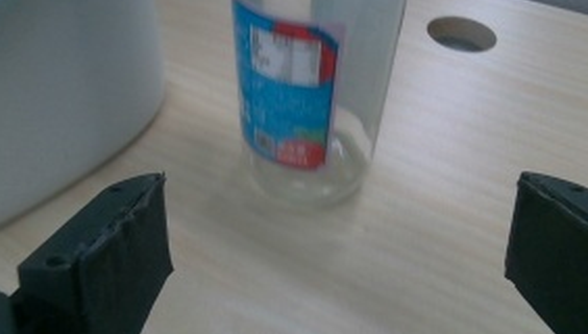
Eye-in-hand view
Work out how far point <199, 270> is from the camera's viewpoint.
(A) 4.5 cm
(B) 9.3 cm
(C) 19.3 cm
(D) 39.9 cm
(C) 19.3 cm
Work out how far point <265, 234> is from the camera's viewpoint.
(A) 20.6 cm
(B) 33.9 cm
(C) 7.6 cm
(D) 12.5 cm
(A) 20.6 cm
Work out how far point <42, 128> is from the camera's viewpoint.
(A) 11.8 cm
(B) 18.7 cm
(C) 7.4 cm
(B) 18.7 cm
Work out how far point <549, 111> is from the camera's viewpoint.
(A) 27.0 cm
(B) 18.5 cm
(A) 27.0 cm
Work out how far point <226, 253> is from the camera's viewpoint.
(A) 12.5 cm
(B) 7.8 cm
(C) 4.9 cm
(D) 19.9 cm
(D) 19.9 cm
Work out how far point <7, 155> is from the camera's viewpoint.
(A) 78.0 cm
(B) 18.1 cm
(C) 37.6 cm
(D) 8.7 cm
(B) 18.1 cm
